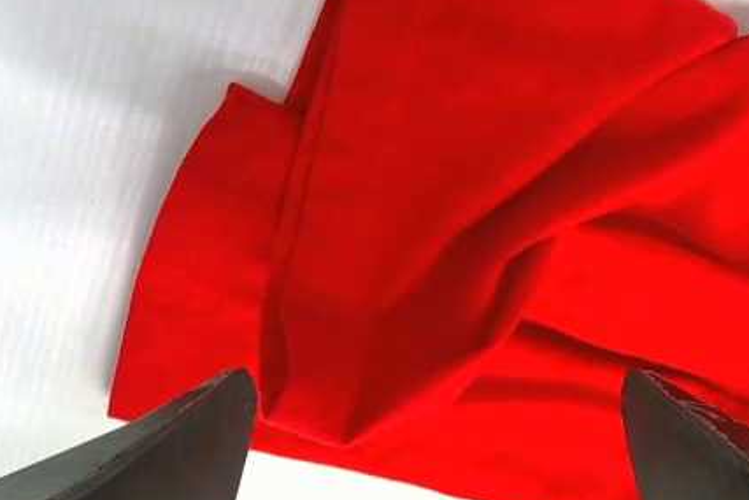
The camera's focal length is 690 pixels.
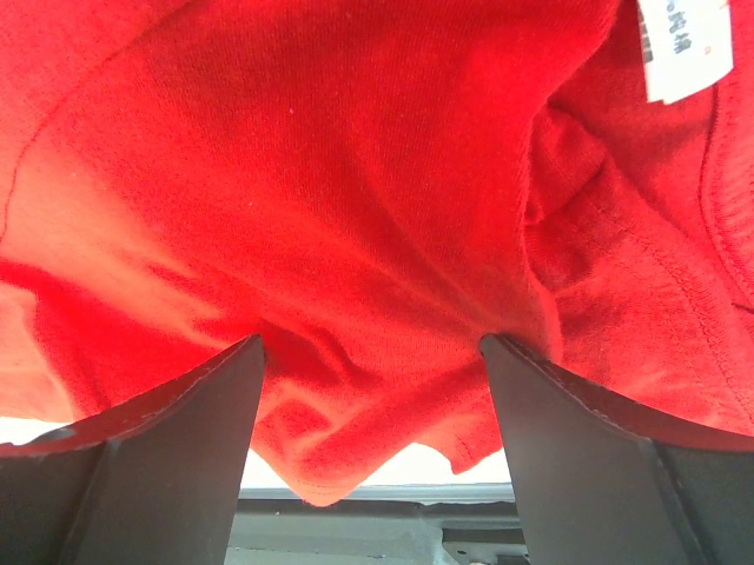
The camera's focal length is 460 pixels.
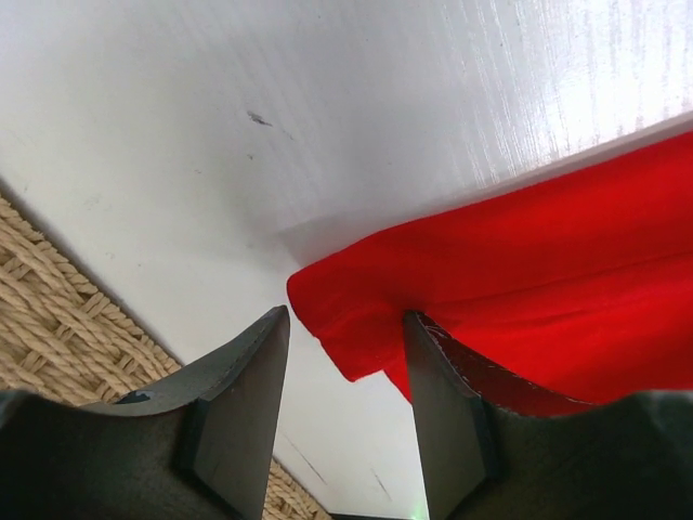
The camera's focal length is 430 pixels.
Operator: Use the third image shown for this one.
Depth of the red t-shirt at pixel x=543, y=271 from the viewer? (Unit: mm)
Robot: 135
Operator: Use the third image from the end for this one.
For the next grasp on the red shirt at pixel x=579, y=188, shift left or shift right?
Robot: right
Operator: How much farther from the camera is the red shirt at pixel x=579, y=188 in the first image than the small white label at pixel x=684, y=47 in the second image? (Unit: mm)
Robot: 128
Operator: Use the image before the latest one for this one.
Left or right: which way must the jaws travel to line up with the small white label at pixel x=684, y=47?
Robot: right
